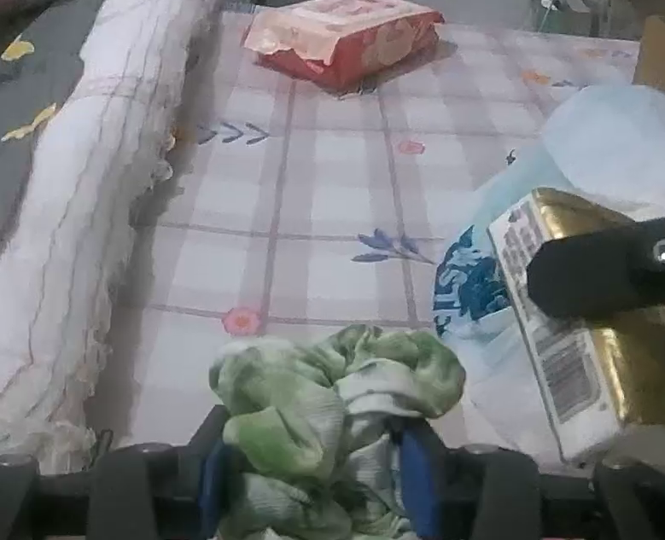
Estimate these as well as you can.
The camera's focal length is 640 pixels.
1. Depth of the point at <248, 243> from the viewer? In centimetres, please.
38.5 cm.
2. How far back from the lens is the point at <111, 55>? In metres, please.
0.467 m.
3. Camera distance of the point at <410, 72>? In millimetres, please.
607 mm.
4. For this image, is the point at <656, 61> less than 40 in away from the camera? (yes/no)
Yes.
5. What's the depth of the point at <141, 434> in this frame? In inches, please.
10.7 in.
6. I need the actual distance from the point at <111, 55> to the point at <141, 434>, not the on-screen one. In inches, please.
12.9 in.
